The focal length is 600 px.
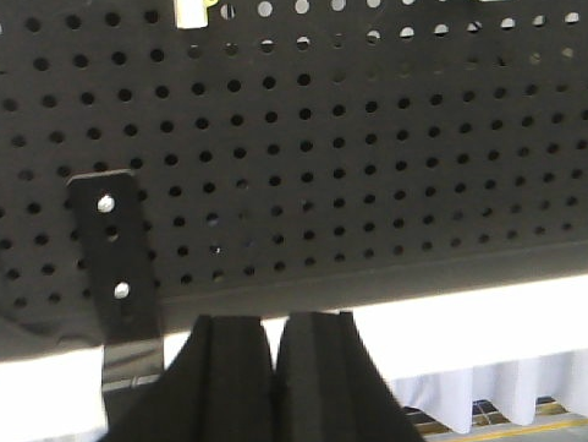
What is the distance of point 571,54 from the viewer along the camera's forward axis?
0.29 m

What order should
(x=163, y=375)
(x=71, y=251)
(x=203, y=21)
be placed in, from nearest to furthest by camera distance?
(x=163, y=375) → (x=203, y=21) → (x=71, y=251)

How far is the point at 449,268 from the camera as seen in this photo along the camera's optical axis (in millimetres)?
331

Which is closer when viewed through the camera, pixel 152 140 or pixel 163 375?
pixel 163 375

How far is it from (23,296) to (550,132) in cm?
27.1

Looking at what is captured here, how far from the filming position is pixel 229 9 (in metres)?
0.25

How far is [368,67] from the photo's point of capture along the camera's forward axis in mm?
275

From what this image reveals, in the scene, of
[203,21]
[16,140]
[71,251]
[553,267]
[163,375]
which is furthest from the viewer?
[553,267]

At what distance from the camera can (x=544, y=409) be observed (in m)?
1.40

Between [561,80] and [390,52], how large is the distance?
0.09m

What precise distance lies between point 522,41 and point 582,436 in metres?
1.29

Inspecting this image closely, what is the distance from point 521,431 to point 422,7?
1.29m

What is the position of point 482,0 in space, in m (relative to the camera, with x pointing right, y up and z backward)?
(0.085, 0.099, -0.273)

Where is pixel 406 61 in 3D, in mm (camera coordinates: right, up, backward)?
(52, 73, -278)

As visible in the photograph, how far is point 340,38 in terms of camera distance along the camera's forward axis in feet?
0.89

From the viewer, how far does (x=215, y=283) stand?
304 mm

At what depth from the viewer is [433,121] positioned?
0.962ft

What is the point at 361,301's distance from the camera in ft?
1.08

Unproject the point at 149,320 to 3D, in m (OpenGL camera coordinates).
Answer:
(-0.071, -0.049, -0.296)

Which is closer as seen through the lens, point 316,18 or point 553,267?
point 316,18

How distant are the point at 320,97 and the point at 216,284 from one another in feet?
0.35

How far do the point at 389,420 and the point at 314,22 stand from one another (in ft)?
0.70
